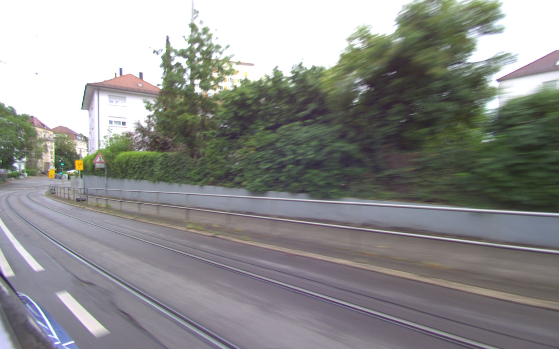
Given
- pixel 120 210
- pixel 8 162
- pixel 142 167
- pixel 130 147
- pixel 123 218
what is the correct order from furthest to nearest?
1. pixel 8 162
2. pixel 130 147
3. pixel 142 167
4. pixel 120 210
5. pixel 123 218

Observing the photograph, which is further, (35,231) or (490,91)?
(35,231)

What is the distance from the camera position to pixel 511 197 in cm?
572

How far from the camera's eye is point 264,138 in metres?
10.4

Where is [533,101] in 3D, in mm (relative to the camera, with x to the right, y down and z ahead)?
(4986, -1349, 5615)

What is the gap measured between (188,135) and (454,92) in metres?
11.1

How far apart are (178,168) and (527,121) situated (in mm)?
13052

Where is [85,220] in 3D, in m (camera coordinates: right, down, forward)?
(-6.79, 1.65, 10.42)

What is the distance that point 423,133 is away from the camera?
6.95m

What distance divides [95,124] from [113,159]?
22.7 metres

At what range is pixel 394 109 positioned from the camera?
7.02 m

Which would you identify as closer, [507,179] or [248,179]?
[507,179]

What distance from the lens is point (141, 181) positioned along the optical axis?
1724 cm

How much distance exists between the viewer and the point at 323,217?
8.46m

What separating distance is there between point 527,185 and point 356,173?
355 centimetres

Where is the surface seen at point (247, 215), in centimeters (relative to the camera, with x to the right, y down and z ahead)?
(-98, 145, 1030)

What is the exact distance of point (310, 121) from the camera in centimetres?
974

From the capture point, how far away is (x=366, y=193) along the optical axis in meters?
7.72

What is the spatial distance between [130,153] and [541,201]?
63.5ft

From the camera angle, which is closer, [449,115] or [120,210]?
[449,115]

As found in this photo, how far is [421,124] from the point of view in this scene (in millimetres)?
7192

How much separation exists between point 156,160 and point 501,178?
1477 cm

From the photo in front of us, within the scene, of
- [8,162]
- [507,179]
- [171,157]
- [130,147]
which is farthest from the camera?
[8,162]
